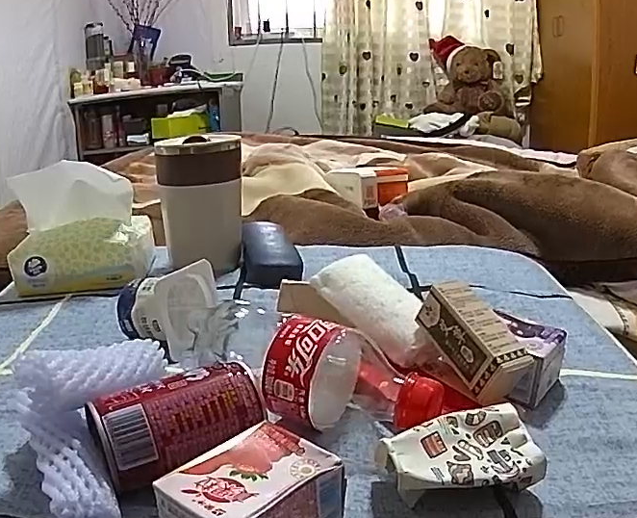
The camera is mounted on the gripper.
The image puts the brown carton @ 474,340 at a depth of thirteen inches.
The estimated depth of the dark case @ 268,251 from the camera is twenty-three inches.
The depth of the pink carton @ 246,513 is eight inches.
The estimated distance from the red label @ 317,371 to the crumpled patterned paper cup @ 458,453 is three inches.
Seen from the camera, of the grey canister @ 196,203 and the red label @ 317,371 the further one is the grey canister.
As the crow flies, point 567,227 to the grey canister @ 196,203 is twenty-three inches.
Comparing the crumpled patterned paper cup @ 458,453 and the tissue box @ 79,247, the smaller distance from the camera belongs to the crumpled patterned paper cup.
